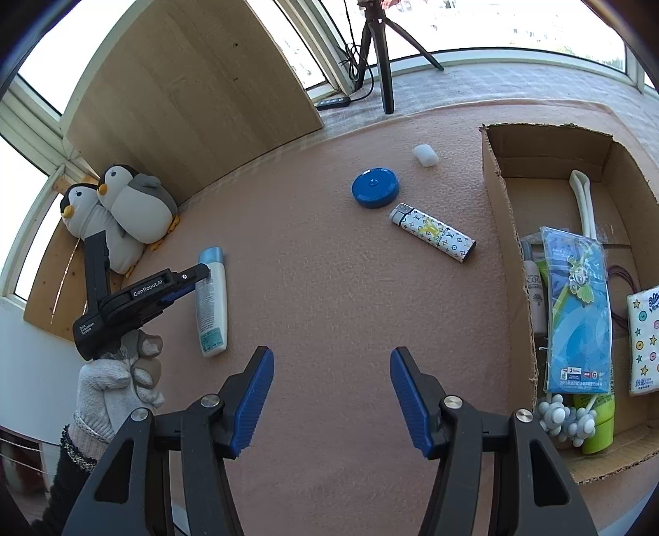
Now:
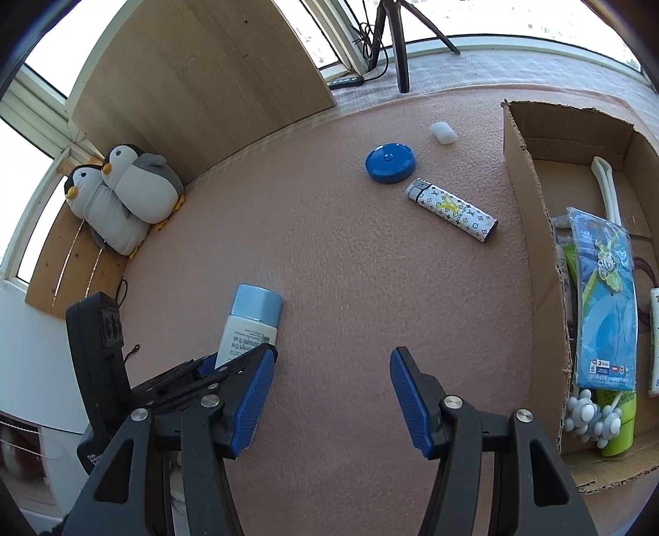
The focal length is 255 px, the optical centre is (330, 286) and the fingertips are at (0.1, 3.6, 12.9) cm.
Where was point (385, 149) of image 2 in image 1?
[371, 174]
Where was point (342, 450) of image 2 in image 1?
[336, 456]
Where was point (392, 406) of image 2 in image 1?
[381, 414]
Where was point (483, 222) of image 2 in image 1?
[462, 243]
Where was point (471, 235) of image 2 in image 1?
[450, 256]
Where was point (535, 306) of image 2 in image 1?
[510, 320]
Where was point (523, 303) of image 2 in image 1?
[499, 317]
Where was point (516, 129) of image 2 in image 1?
[492, 154]
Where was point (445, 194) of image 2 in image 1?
[426, 218]
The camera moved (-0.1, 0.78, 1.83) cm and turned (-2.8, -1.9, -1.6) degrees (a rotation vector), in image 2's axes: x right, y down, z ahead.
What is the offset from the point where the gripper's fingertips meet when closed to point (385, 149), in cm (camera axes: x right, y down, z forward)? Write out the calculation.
In image 1: (371, 174)
Lens distortion: too large to triangulate
Depth: about 22.7 cm
Right of the camera: about 5.6 cm
Down from the camera: about -13.9 cm
From the fingertips = (right, down, depth) - fingertips = (5.6, -13.9, 22.7) - (0.1, 3.6, 12.9) = (5.5, -17.5, 9.8) cm
Is that point where the fingertips would close? no
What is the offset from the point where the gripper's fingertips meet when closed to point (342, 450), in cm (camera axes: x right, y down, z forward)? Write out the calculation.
In image 1: (336, 456)
Lens distortion: too large to triangulate
Depth: about 16.0 cm
Right of the camera: about 0.8 cm
Down from the camera: about 12.2 cm
From the fingertips = (right, down, depth) - fingertips = (0.8, 12.2, 16.0) - (0.1, 3.6, 12.9) = (0.7, 8.6, 3.1) cm
Is that point where the fingertips would close? no
